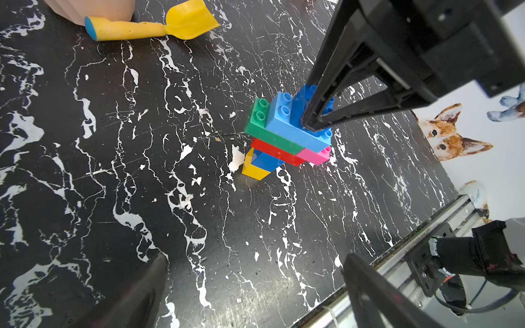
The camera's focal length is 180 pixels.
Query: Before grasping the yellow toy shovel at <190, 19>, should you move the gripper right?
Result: No.
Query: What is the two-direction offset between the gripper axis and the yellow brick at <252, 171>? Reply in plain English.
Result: To center the yellow brick at <252, 171> on the tool axis, the gripper moves 0.6 cm left and 4.5 cm down.
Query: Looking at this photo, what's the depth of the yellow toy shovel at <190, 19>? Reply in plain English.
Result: The camera is separated from the yellow toy shovel at <190, 19> by 33.1 cm.
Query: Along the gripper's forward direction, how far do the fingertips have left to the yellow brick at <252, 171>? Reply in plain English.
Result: Along the gripper's pointing direction, the yellow brick at <252, 171> lies ahead of the fingertips by 16.6 cm.
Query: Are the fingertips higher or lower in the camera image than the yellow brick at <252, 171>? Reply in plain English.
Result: The fingertips are lower in the camera image.
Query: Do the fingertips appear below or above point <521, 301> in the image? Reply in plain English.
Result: In the image, the fingertips are above point <521, 301>.
